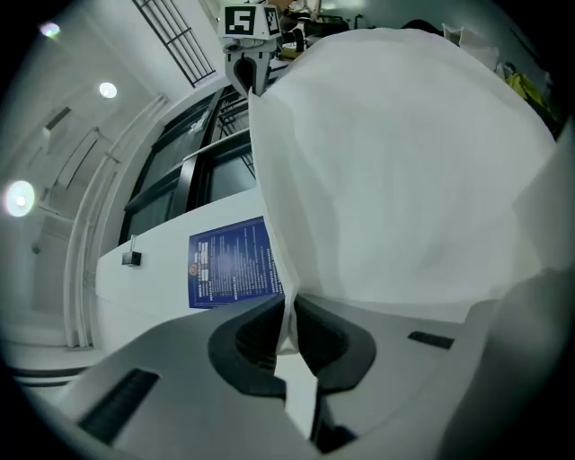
(1) Point to a blue poster.
Solution: [228, 261]
